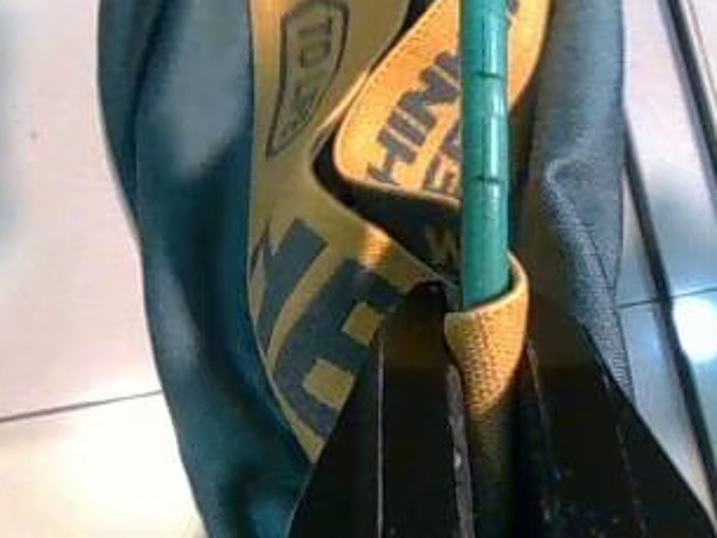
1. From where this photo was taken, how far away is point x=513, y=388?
~8.2 cm.
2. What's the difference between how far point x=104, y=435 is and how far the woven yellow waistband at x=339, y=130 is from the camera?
~66.6 cm.
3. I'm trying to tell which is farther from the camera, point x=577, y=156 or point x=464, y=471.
Point x=577, y=156.
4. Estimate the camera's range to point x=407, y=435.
~7.6 cm.
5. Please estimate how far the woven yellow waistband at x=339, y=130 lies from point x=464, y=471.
~5.2 cm.
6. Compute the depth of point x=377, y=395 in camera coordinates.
~7.9 cm.
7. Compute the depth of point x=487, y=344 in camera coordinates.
~8.2 cm.
